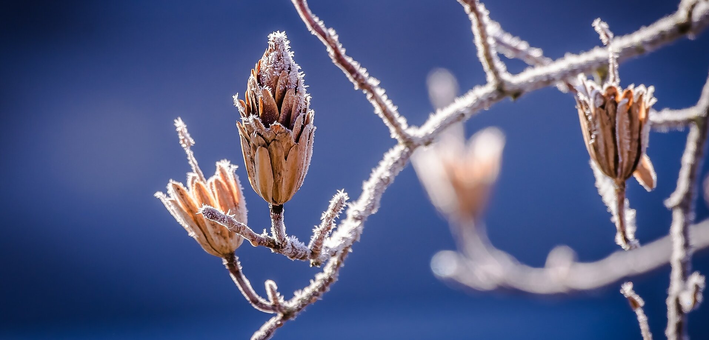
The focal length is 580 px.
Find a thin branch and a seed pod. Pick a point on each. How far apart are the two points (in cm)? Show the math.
Thin branch: pixel (259, 239), depth ≈ 20.9 cm
Seed pod: pixel (276, 124), depth ≈ 19.5 cm
Gap across the image ≈ 4.1 cm
Depth gap = 20.9 - 19.5 = 1.4 cm
Straight-line distance = sqrt(gap across the image^2 + depth gap^2) = sqrt(4.1^2 + 1.4^2) = 4.3 cm
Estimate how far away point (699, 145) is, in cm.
30.3
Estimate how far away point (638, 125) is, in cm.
24.2
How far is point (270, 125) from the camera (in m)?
0.198
